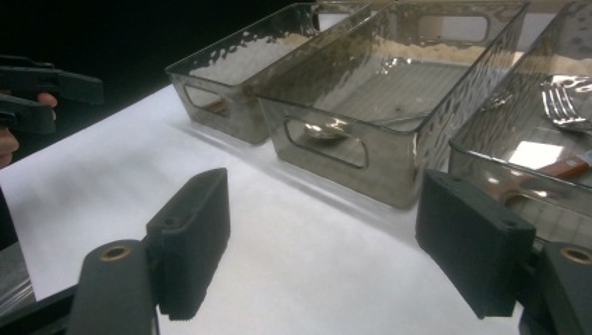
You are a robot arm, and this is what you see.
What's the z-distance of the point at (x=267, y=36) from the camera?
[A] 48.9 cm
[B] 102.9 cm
A
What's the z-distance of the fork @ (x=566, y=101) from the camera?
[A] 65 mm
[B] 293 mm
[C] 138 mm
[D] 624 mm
B
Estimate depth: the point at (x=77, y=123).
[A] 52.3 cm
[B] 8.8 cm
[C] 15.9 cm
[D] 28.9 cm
A
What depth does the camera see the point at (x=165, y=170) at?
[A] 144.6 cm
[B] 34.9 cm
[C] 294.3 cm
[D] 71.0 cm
B
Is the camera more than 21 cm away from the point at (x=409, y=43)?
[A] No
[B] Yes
B
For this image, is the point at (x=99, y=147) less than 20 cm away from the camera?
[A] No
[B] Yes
A
